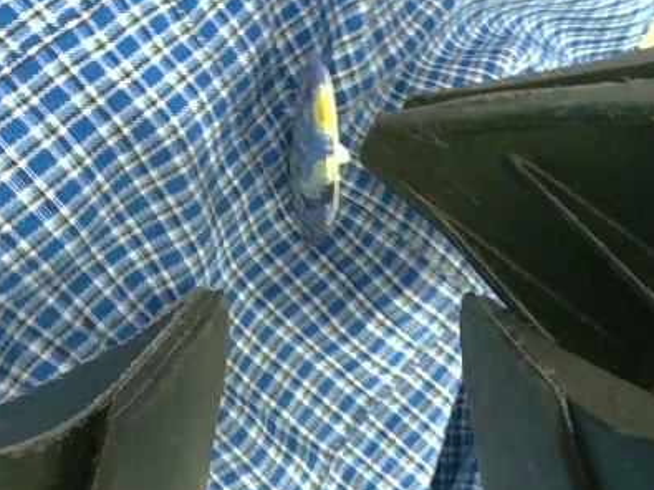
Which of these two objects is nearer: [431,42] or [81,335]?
[81,335]

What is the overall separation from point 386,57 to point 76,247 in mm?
92

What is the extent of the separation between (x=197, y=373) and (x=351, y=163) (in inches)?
2.61

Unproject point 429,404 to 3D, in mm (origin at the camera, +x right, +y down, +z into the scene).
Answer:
(28, 44, 180)

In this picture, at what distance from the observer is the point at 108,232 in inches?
5.33

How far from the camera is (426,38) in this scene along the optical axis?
0.18m

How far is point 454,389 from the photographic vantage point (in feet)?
0.60

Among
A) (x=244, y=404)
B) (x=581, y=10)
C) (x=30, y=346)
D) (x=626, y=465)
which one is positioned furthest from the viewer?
(x=581, y=10)

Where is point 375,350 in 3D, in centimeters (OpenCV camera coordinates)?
(1.3, 2.8, 17.4)

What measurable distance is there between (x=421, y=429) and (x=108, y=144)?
111 mm

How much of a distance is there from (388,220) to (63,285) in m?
0.08

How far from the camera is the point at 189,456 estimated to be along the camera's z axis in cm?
12.3

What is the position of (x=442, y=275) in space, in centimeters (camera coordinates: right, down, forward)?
(3.2, 0.8, 17.6)

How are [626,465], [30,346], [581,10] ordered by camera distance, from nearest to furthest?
[626,465] < [30,346] < [581,10]

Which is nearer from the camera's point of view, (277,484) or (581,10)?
(277,484)

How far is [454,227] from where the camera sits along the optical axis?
0.462 ft

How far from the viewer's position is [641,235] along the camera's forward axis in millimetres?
114

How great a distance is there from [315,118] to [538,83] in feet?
0.16

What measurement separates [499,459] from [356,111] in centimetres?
9.1

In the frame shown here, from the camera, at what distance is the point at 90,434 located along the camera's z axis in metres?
0.08

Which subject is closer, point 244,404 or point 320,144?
point 320,144

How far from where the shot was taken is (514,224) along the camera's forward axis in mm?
132

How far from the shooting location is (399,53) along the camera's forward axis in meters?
0.17
